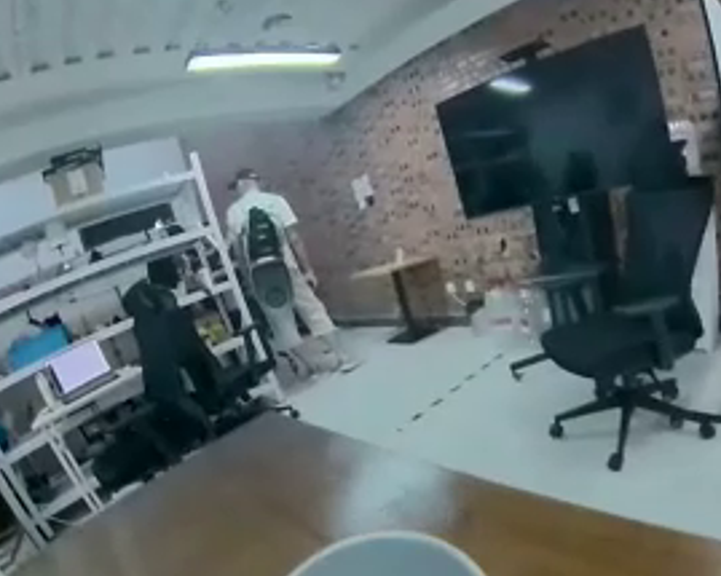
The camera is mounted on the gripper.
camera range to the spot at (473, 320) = 3.34 m
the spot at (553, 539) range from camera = 0.27 m
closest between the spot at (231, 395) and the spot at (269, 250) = The spot at (231, 395)
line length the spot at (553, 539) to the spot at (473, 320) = 3.17 m
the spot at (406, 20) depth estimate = 3.38 m
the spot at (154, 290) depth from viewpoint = 1.99 m
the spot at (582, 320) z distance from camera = 1.63 m
